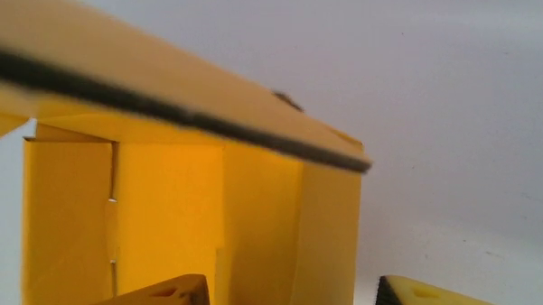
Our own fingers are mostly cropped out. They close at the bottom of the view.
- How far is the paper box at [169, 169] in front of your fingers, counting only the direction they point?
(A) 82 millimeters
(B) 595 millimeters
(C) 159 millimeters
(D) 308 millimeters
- A
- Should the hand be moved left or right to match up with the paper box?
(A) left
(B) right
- A
